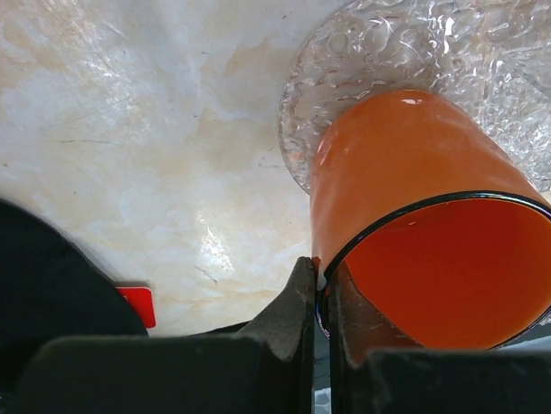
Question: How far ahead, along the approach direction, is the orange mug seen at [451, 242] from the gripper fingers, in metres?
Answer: 0.025 m

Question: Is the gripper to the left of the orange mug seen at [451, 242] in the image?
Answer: Yes

